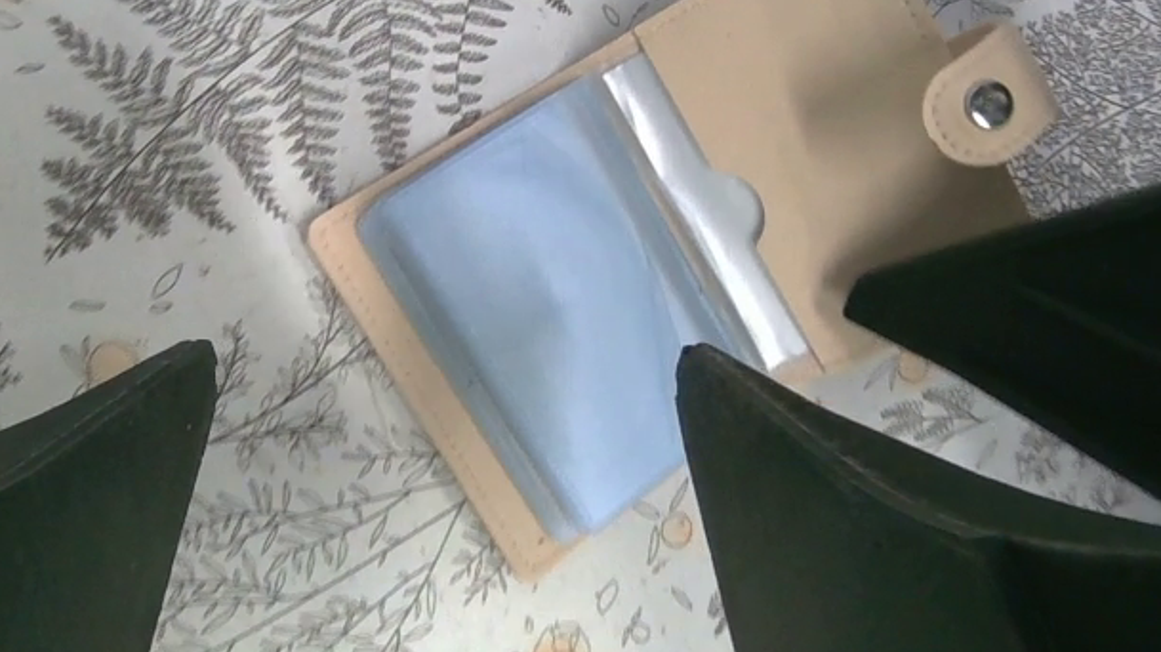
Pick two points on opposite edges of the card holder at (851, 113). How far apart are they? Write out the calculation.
Actual span ≈ 15.2 cm
Opposite edges: (412, 406), (1009, 28)
Apparent span = sqrt((1009 - 412)^2 + (406 - 28)^2) = 707 px
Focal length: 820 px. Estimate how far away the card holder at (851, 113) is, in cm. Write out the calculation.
Distance from the camera = focal length * actual span / apparent span = 820 * 15.2 / 707 = 17.6 cm
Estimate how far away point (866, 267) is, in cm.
20.0
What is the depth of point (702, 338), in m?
0.208
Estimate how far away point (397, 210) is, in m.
0.195
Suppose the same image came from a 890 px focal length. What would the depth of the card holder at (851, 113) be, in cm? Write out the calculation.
Distance from the camera = focal length * actual span / apparent span = 890 * 15.2 / 707 = 19.1 cm
